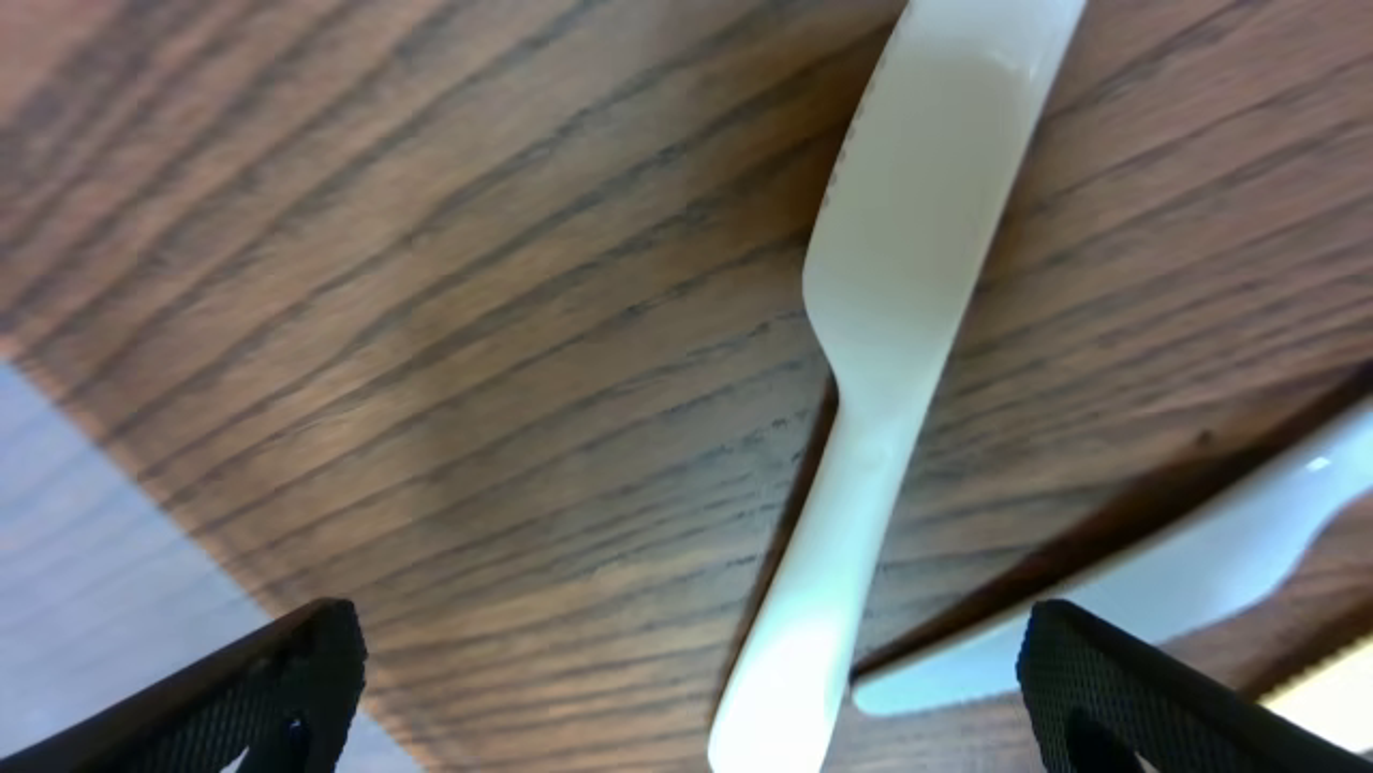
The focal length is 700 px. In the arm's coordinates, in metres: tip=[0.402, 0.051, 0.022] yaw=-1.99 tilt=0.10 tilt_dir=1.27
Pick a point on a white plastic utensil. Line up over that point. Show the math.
White plastic utensil: at (951, 108)
Where the gripper would land: (697, 507)
Offset right in the image ≈ 0.033 m
Offset up in the image ≈ 0.065 m
Image right, in the arm's axes = (cos(yaw), sin(yaw)) = (cos(-1.99), sin(-1.99)) = (-0.407, -0.913)
Image up, in the arm's axes = (-sin(yaw), cos(yaw)) = (0.913, -0.407)
Move = offset right * image right + offset up * image up = 0.033 * (-0.407, -0.913) + 0.065 * (0.913, -0.407) = (0.046, -0.057) m
Goal = tip + move = (0.402, 0.051) + (0.046, -0.057) = (0.448, -0.006) m
Distance to move = sqrt(0.046^2 + (-0.057)^2) = 0.073 m
Already lined up (within 0.02 m)? 0.073 >= 0.02, so no
